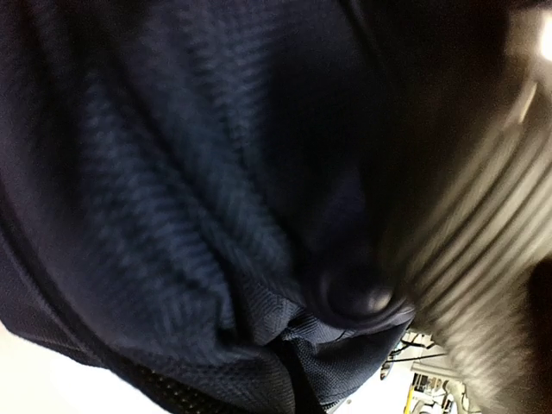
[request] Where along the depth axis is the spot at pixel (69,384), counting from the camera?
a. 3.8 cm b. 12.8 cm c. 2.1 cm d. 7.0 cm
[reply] b.
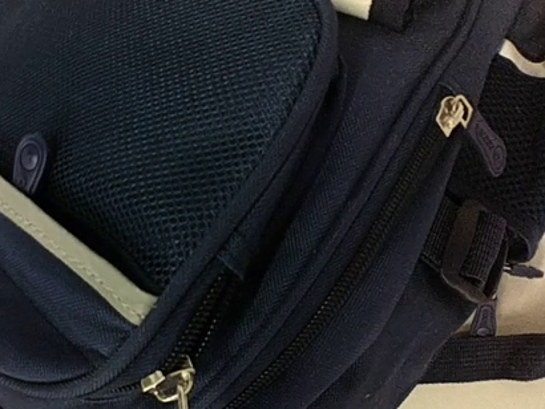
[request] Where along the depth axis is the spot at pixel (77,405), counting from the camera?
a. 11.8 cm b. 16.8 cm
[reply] a.
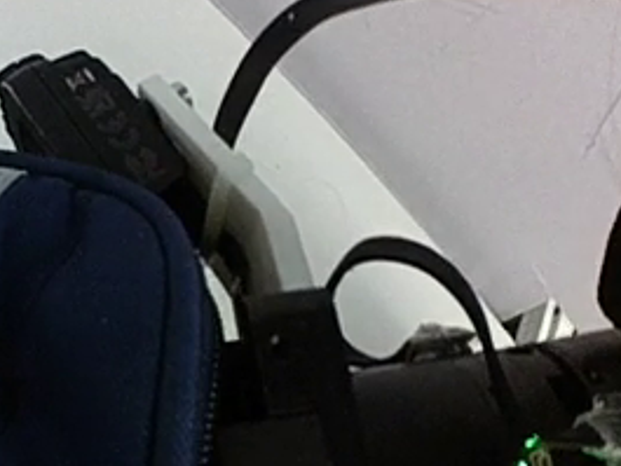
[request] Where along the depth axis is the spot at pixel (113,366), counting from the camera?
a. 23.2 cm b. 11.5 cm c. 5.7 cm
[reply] b.
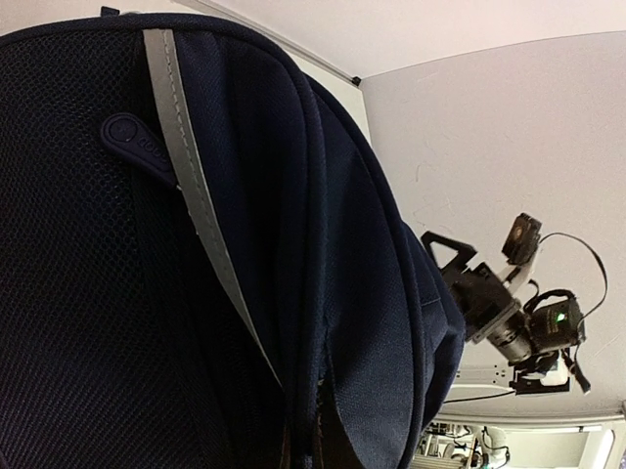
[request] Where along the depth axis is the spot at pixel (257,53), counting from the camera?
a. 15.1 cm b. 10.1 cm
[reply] b.
